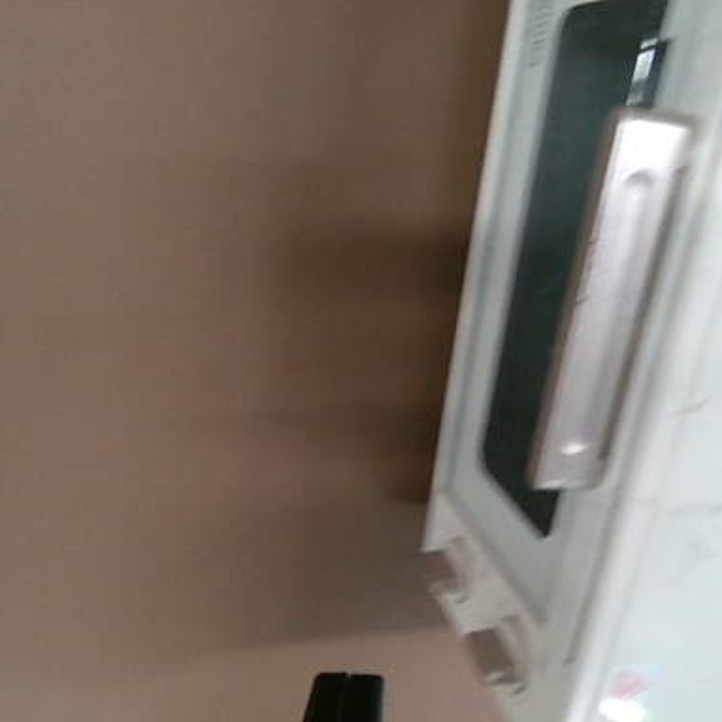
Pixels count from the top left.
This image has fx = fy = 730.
**Let me know whether the silver bar handle exceeds 1.4 cm in width.**
Yes.

**How far does the silver bar handle extend at its longest in centimetres?**
Roughly 13.3 cm.

